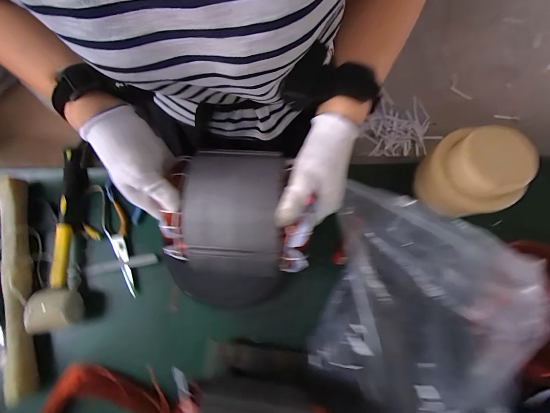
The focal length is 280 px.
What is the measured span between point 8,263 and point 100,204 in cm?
15.3

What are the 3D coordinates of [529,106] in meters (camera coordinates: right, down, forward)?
(1.342, -0.535, 1.568)

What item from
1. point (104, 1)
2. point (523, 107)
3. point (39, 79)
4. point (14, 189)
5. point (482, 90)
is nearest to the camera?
point (104, 1)

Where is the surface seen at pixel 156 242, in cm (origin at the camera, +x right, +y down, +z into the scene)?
(-18.5, 5.5, 42.7)

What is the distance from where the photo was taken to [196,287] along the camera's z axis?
39.2 centimetres

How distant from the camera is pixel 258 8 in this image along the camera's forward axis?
0.598 ft

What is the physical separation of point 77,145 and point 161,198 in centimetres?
32.8

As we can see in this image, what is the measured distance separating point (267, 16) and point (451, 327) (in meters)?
0.363

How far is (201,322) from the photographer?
1.315 ft

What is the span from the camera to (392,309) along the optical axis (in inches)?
13.63

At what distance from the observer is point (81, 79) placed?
264mm

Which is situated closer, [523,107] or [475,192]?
[475,192]

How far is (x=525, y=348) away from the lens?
31.2 centimetres

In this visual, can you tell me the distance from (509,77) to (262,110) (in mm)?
1935

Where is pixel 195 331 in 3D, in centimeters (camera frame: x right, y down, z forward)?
(-11.5, 17.6, 39.6)

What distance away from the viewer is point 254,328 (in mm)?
404

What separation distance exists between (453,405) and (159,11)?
0.431 metres

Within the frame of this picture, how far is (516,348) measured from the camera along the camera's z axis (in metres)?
0.314

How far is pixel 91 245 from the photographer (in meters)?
0.440

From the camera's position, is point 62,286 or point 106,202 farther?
point 106,202

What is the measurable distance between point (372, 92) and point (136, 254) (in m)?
0.396

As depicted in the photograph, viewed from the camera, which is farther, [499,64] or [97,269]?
[499,64]

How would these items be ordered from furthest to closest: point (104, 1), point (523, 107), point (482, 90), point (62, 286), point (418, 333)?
1. point (482, 90)
2. point (523, 107)
3. point (62, 286)
4. point (418, 333)
5. point (104, 1)
